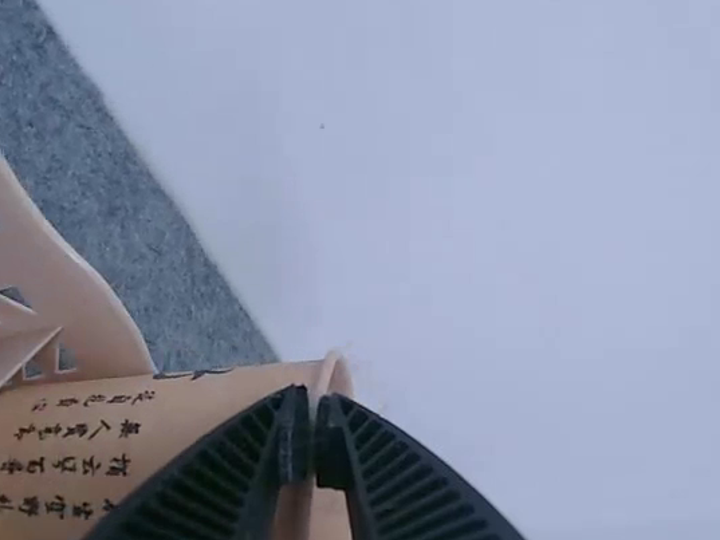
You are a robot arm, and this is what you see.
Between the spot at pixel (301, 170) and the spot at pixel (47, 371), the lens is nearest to the spot at pixel (47, 371).
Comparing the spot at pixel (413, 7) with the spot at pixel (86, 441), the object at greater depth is the spot at pixel (413, 7).
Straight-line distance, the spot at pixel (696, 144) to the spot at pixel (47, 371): 333 millimeters.
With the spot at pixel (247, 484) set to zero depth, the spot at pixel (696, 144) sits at 237 millimeters.
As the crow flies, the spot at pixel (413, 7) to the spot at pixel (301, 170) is 125 millimeters.
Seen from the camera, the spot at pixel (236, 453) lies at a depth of 103 millimeters.
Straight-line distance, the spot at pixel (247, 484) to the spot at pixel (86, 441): 76 millimeters.
